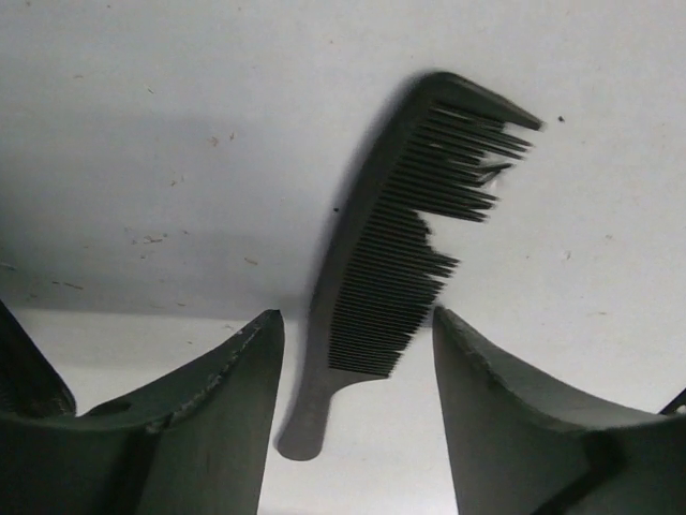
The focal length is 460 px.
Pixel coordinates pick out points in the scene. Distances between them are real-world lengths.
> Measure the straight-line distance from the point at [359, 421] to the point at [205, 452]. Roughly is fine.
6 in
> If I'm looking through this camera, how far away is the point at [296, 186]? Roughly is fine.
5 in
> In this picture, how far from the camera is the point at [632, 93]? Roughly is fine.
4 in
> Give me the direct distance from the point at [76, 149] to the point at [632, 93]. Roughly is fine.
5 in
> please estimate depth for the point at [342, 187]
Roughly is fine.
5 in
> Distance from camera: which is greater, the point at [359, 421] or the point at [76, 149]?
the point at [359, 421]
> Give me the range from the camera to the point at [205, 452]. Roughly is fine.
3 in
